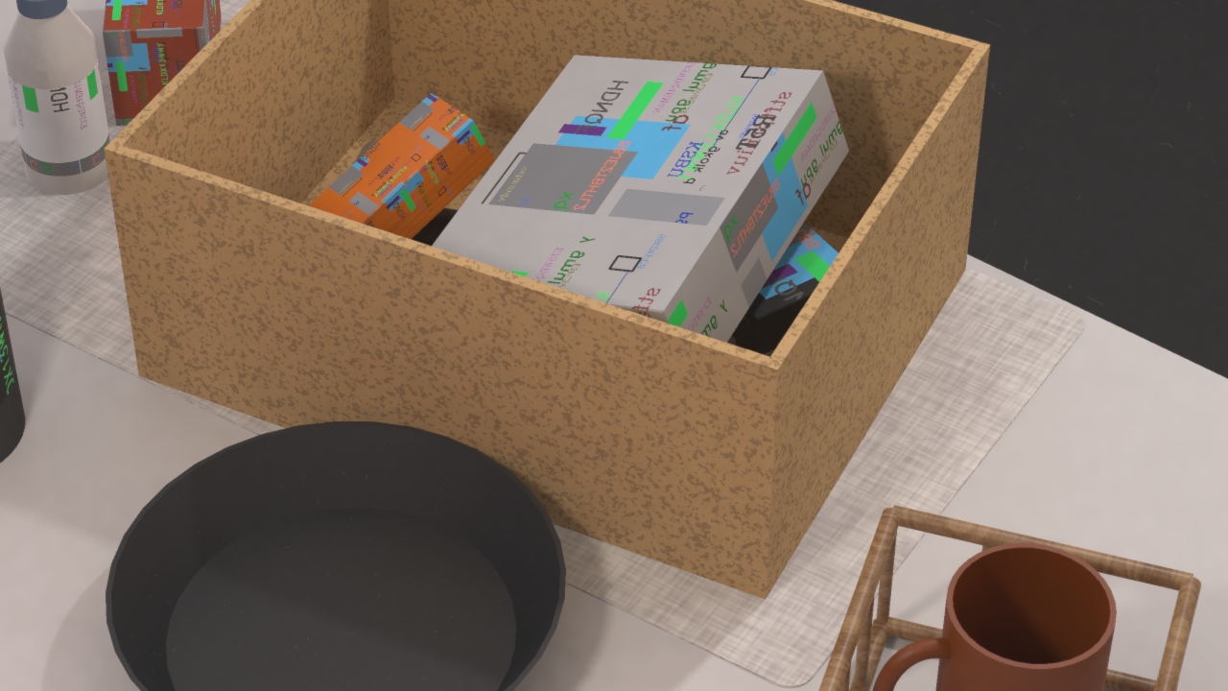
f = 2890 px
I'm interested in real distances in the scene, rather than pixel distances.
Point (x=1202, y=524) lies at a distance from point (x=981, y=53) of about 0.3m.
The camera is separated from point (x=979, y=210) by 3.1m.
In this image, the depth of the box near (x=657, y=185) is roughly 1.6m.
